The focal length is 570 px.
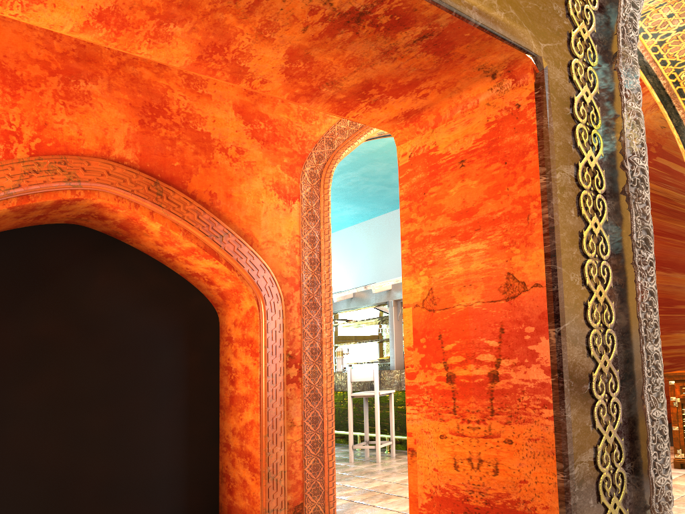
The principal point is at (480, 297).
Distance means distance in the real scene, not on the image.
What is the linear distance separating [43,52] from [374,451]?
651 centimetres

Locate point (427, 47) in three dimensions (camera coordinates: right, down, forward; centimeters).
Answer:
(-25, -111, 253)

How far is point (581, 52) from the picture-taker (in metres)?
2.96

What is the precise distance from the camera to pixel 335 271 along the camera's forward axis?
13.1 meters

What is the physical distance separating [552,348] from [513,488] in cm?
70

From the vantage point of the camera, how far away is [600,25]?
10.3 ft

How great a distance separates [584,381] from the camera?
8.74 ft

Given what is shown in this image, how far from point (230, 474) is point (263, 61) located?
3859 millimetres

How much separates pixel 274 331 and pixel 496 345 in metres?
2.81

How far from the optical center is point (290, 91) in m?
2.85

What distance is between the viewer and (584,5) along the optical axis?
3011mm

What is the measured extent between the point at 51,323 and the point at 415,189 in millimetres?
3321

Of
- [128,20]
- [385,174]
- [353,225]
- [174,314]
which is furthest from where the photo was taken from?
[353,225]

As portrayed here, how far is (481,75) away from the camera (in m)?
2.82

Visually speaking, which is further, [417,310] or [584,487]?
[417,310]

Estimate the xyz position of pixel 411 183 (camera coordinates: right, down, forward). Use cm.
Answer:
(-41, -67, 334)

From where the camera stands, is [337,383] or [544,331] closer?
[544,331]

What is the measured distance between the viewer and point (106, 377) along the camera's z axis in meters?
4.72

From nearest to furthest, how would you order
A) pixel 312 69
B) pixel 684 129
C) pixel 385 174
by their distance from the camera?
1. pixel 312 69
2. pixel 684 129
3. pixel 385 174

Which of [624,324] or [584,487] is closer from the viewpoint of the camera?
[584,487]

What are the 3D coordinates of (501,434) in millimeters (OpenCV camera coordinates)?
(116, 662, 2770)

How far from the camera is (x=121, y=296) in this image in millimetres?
4857

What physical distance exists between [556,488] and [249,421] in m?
3.31
